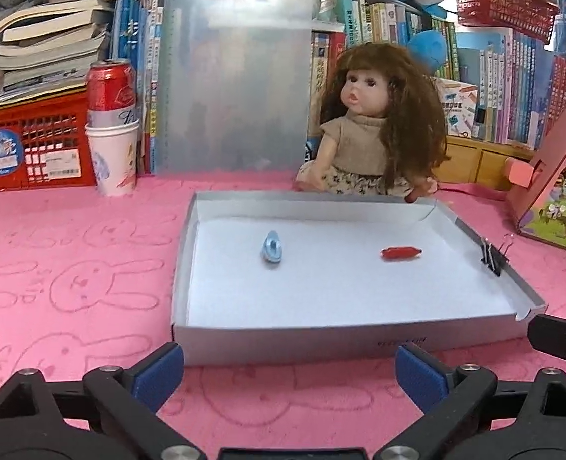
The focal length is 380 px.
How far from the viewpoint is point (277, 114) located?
54.7cm

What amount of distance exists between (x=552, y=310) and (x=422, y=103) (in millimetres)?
292

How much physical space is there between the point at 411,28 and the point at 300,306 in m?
0.54

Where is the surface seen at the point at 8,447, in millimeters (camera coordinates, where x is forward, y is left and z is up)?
(48, 53, -40)

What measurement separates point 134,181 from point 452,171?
523 millimetres

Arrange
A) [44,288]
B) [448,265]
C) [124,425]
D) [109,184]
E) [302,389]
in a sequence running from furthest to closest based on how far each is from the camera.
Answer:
[109,184]
[448,265]
[44,288]
[302,389]
[124,425]

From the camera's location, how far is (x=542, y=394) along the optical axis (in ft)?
0.22

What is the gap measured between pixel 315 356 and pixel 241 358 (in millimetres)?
49

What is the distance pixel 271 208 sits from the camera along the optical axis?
0.43 meters

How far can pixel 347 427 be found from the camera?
197 millimetres

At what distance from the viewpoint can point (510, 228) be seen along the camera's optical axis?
0.49 m

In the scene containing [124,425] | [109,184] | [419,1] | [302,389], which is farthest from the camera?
[419,1]

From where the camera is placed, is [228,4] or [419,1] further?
[419,1]

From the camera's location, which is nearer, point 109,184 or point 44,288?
point 44,288

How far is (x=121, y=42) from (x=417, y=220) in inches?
19.06

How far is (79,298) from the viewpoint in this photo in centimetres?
28.1

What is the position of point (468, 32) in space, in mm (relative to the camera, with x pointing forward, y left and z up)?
(616, -370, 407)

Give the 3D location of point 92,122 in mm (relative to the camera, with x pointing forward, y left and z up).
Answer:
(432, 248, 144)

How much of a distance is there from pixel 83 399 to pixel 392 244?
0.36 m

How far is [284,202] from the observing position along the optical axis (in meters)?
0.43

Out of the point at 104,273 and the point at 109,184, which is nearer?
the point at 104,273

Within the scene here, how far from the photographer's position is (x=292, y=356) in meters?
0.23

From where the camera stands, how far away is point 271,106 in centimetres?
54.4
